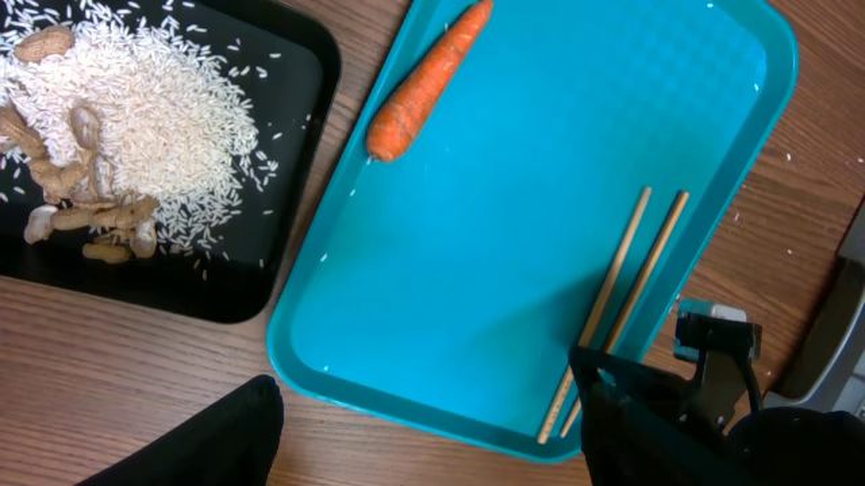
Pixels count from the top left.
Q1. Report the teal tray at (614, 96)'s offset above or below the gripper's aim line in the tool frame. Reply in plain English.
A1. In the gripper frame, the teal tray at (614, 96)'s up/down displacement from the approach line is 1 in up.

Q2. Distance from the end of the fingers to the black tray at (157, 282), please. Reply in plain English.
A2. The black tray at (157, 282) lies roughly 10 in from the fingertips.

Q3. gripper axis vs the carrot at (403, 114): inside 0.51 in?
A3. Nope.

Q4. Would a move to the left bring the gripper in line with the teal tray at (614, 96)?
A4. Nope.

Q5. how far do the fingers have to go forward to get to the teal tray at (614, 96)
Reply in plain English.
A5. The approach depth from the fingertips to the teal tray at (614, 96) is about 11 in.

